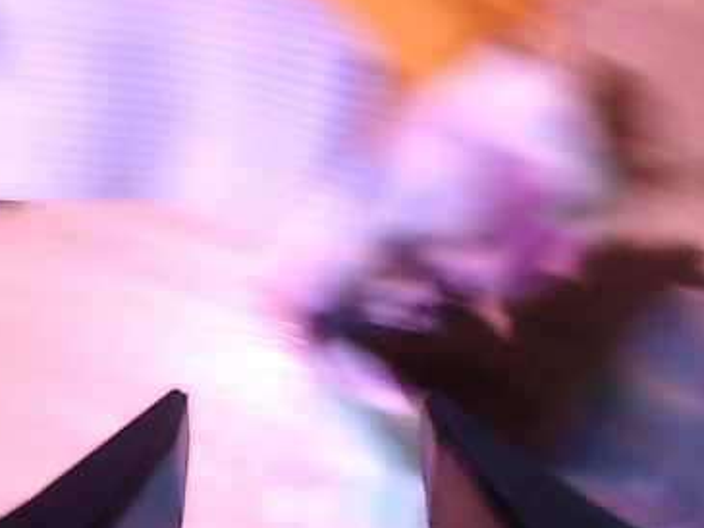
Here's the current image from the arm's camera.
Input: Find the depth of the spot at column 242, row 87. Measure in cm.
Output: 23.9 centimetres
Input: How far away from the viewer does the spot at column 105, row 492 sit (cm)?
Output: 9.6 centimetres
Input: Checking: how far is the spot at column 105, row 492 from the spot at column 456, row 272 (cm)?
Output: 15.4 centimetres
Input: please estimate depth for the spot at column 324, row 170
Measure in cm.
Output: 24.0 centimetres
Input: Roughly how far is the spot at column 324, row 170 from the spot at column 637, row 56 in the actual scene (cm)?
Output: 8.8 centimetres
Input: From the camera, how far is the spot at column 637, row 56 (cm)?
Output: 23.7 centimetres
